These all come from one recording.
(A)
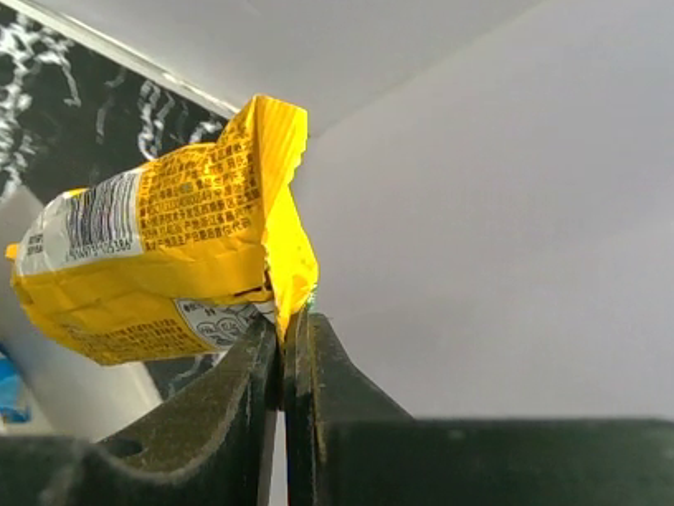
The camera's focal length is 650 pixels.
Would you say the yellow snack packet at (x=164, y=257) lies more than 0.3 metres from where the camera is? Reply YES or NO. NO.
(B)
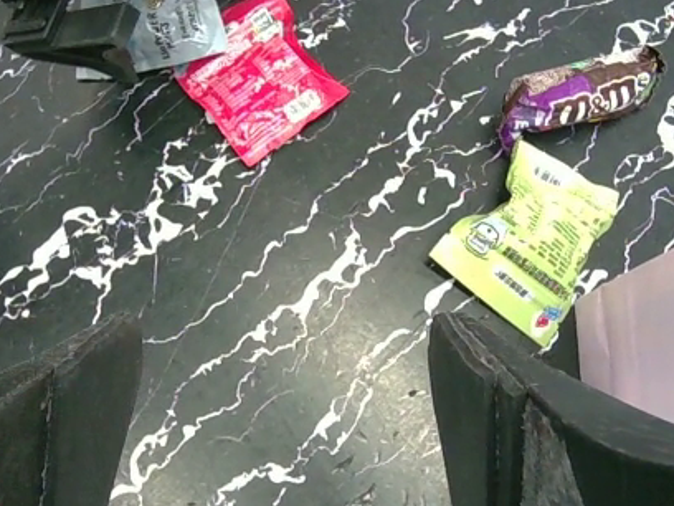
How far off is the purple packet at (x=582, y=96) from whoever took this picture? I'd say 0.389 metres.
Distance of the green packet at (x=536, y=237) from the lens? About 0.384 metres.
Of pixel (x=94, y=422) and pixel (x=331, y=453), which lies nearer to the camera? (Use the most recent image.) The nearer one is pixel (x=94, y=422).
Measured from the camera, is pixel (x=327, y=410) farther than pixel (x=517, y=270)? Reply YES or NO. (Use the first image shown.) NO.
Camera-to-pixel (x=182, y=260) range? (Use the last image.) Roughly 0.397 metres.
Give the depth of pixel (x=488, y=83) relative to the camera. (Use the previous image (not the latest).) It's 0.549 metres away.
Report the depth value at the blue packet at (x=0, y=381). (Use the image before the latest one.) About 0.400 metres from the camera.
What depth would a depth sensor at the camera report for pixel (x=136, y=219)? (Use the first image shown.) Its depth is about 0.140 metres.
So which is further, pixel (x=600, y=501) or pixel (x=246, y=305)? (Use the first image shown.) pixel (x=246, y=305)
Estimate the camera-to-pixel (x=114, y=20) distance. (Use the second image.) About 0.310 metres from the camera.
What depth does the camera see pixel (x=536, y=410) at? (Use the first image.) Pixel (x=536, y=410) sits about 0.399 metres away.
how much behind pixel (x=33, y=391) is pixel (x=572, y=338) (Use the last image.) Pixel (x=572, y=338) sits 0.300 metres further back.
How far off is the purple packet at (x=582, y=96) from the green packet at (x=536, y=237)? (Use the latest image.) Just about 0.089 metres.
